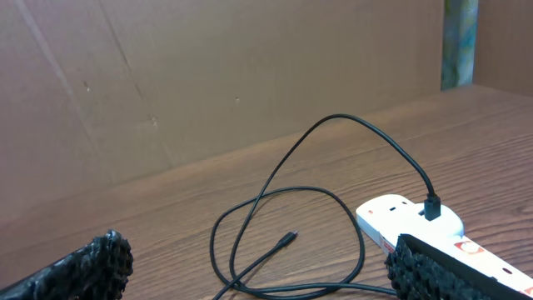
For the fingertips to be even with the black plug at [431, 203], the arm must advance 14.3 cm.
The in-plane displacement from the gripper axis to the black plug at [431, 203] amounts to 16.1 cm right and 8.4 cm down.
